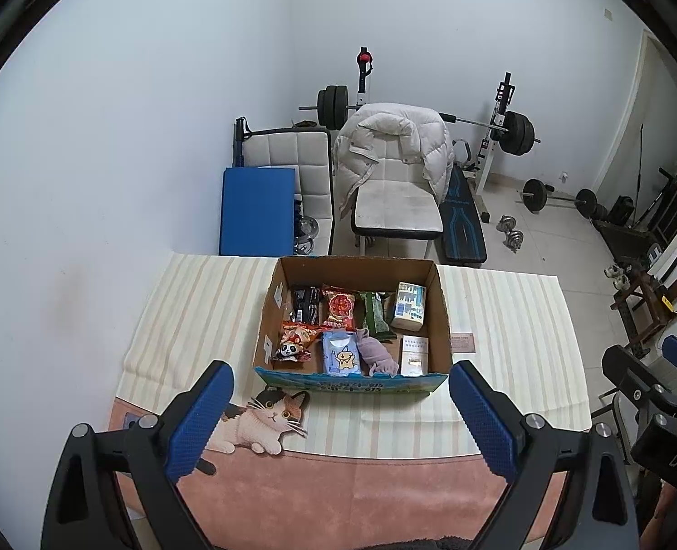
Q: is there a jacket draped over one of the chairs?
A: yes, a puffy white jacket is hanging over a chair.
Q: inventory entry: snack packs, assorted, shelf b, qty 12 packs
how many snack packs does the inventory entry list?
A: the entry lists 12 packs.
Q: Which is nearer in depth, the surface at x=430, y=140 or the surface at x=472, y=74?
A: The surface at x=430, y=140, I think.
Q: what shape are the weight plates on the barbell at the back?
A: round, like discs
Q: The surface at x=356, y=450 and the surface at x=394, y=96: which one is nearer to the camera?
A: Should be the surface at x=356, y=450.
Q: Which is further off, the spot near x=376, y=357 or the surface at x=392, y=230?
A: The surface at x=392, y=230 is deeper.
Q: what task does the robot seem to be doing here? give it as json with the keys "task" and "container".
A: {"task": "picking up or packing small packaged items", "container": "open cardboard box"}
